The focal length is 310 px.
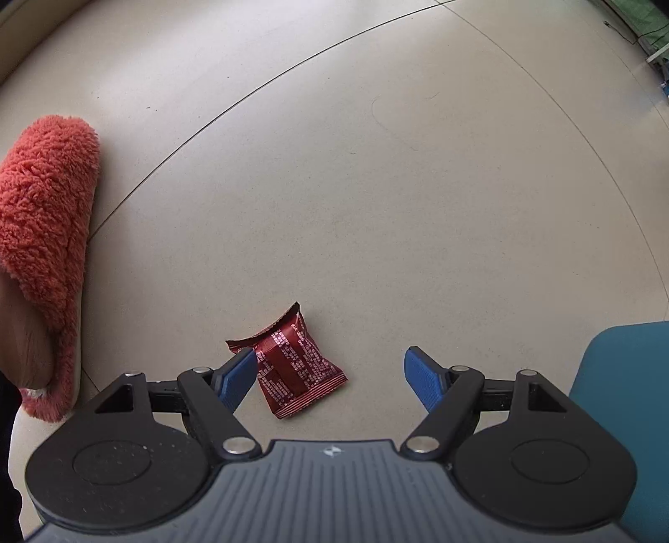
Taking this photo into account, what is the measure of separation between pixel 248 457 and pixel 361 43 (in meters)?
0.342

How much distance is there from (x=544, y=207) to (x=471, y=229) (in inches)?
3.97

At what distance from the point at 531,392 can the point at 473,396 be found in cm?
2.2

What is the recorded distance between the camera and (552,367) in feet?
0.764

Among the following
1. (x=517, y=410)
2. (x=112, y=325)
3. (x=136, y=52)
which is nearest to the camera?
(x=517, y=410)

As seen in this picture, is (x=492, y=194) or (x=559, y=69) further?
(x=559, y=69)

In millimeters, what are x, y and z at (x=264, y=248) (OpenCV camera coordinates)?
(-49, -20, 217)

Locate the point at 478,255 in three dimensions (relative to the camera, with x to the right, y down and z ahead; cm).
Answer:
(11.8, -1.8, 23.6)

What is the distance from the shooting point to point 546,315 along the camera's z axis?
238 millimetres

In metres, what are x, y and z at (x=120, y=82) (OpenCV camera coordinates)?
(-0.219, -0.201, 0.220)

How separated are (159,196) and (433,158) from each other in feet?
0.737

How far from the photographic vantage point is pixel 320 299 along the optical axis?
21.7 cm

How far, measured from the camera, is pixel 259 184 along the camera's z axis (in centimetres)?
22.3

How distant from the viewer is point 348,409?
0.207 metres

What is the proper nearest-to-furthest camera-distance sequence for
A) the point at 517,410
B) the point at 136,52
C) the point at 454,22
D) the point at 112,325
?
the point at 517,410
the point at 112,325
the point at 136,52
the point at 454,22

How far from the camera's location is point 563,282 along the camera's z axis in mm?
246

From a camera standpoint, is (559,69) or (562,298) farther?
(559,69)

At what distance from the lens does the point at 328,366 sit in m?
0.203

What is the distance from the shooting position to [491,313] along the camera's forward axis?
0.231 m

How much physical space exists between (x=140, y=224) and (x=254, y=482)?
224 mm

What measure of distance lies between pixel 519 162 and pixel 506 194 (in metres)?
0.047

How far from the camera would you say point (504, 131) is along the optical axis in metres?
0.259

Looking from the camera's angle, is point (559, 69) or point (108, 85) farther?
point (559, 69)
